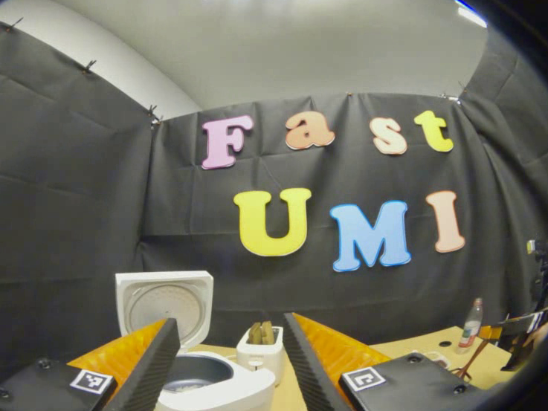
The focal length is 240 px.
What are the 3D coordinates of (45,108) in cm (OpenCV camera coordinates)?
(-94.3, -51.2, 57.8)

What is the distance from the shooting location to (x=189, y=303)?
555 millimetres

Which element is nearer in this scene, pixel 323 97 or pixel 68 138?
pixel 68 138

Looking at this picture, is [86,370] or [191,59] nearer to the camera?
[86,370]

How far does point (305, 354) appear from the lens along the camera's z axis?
0.320 feet

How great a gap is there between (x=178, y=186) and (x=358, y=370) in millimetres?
1317

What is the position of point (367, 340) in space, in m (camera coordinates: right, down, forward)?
(0.480, 0.694, 0.890)

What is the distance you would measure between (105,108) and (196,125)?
582mm

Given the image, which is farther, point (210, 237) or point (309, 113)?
point (309, 113)

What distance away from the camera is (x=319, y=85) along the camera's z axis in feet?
8.79

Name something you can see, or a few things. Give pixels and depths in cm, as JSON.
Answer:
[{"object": "open rice cooker", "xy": [211, 390], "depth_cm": 29.0}]

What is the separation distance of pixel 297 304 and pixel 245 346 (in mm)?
424

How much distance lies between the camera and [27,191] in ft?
1.71

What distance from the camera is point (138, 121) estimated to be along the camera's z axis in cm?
127.4

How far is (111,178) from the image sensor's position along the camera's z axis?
39.52 inches

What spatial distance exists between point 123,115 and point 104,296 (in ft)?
3.88

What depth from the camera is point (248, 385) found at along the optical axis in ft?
1.06

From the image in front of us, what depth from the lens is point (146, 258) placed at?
3.687ft
